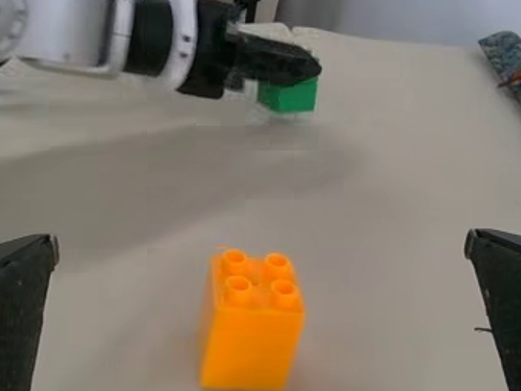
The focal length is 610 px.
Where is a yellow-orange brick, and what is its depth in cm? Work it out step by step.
Pixel: (253, 301)
Endpoints: (247, 388), (257, 260)
Span in pixels = sqrt((257 - 247)^2 + (388 - 260)^2) = 128 px
True span ≈ 4.8 cm
Distance from the camera = focal length * true span / span in pixels = 610 * 4.8 / 128 = 22.9 cm
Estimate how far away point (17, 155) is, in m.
0.352
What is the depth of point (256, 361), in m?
0.220
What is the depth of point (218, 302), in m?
0.206
